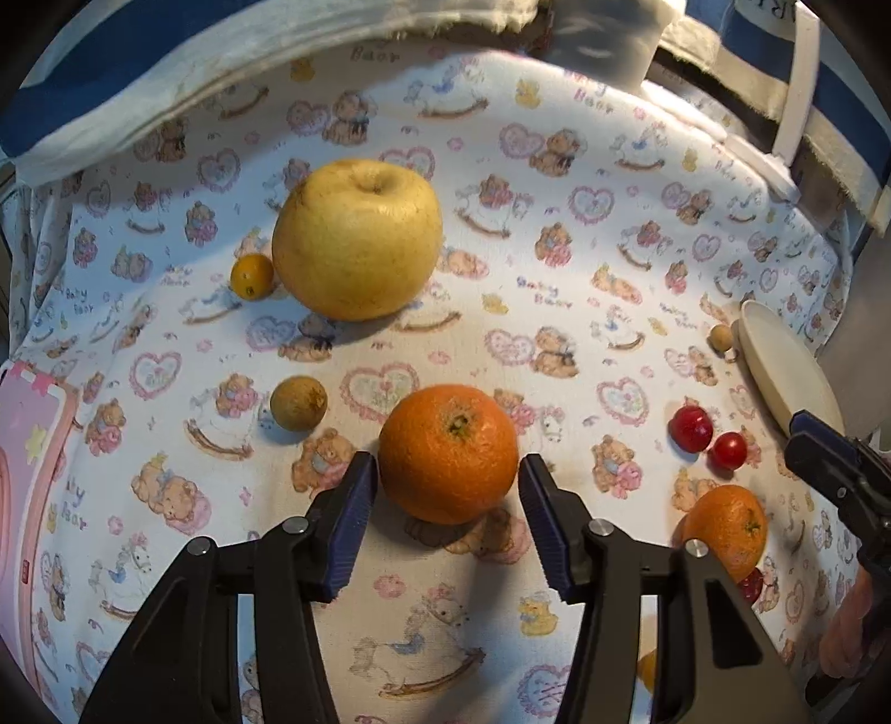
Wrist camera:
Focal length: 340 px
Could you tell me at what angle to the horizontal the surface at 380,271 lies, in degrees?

79

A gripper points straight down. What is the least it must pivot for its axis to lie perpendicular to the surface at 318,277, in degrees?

80

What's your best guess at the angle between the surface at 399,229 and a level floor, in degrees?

56

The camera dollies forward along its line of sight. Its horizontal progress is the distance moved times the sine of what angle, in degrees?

40

